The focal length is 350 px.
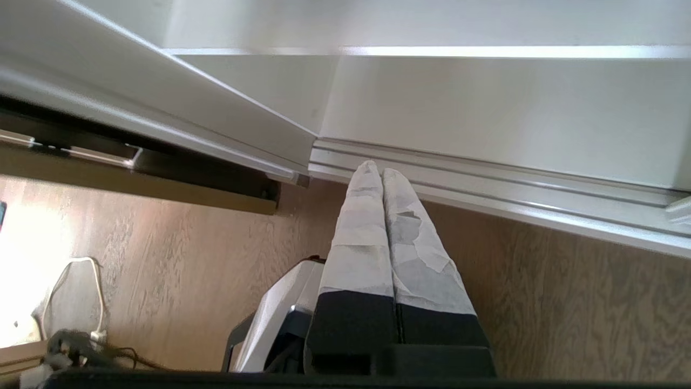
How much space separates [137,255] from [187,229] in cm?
32.5

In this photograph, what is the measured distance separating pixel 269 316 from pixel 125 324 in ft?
3.401

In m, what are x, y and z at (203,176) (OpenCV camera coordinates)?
(-0.356, -0.048, 0.870)

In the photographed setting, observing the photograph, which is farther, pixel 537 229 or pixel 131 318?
pixel 131 318

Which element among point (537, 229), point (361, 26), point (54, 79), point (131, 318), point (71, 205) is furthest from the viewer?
point (71, 205)

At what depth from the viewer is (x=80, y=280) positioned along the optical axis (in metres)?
1.617

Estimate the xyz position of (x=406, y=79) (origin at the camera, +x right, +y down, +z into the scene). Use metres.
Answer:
(0.146, -0.281, 0.840)

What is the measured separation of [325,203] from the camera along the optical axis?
3.302 ft

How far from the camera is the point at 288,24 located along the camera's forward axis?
40.8 cm

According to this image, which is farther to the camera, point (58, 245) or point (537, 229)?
point (58, 245)

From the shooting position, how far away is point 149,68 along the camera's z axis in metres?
0.535

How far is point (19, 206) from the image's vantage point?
2.034 m

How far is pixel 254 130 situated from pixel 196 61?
20.5 centimetres

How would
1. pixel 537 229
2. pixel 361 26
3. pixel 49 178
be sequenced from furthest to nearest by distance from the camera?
pixel 537 229
pixel 49 178
pixel 361 26

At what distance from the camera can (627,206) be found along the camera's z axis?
1.988ft

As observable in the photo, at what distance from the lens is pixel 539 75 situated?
69.6 cm

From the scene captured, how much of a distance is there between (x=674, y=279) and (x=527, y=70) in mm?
474

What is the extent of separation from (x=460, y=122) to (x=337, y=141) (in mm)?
317

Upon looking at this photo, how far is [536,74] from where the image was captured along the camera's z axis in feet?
2.292

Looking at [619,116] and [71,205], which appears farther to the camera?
[71,205]

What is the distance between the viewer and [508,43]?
0.939 feet

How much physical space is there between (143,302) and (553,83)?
1528mm

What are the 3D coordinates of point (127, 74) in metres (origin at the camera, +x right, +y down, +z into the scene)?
(-0.324, -0.180, 0.512)
